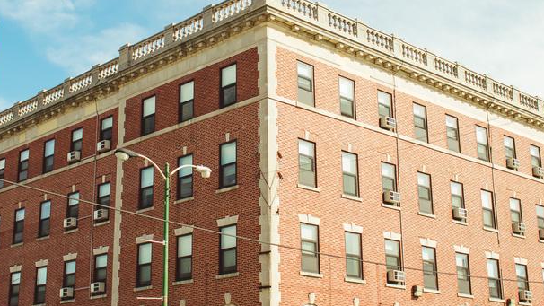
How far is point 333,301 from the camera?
31550mm

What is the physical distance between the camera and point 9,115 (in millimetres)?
47444

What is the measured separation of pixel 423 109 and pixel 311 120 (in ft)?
25.5

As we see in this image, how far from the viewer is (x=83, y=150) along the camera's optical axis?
134ft

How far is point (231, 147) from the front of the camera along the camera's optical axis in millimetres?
32887

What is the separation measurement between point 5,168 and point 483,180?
25519mm

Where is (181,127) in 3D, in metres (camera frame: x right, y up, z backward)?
(-3.81, 1.06, -35.26)

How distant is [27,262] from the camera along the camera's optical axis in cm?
4240

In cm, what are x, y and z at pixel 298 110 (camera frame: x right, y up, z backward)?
(104, 166, -3290)

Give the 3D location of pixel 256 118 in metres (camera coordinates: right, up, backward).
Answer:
(-0.60, 1.35, -32.09)

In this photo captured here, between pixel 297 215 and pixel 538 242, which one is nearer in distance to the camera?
pixel 297 215

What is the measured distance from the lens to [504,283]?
131 ft

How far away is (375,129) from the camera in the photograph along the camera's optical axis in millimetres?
35834

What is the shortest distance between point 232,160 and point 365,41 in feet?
28.0

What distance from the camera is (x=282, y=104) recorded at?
106ft

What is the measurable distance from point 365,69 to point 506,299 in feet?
42.4

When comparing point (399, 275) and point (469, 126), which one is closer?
point (399, 275)

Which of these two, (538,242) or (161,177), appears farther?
(538,242)

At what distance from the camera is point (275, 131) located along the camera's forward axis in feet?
104

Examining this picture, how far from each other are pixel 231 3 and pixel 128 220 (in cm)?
1044

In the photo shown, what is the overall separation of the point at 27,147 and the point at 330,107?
1904cm
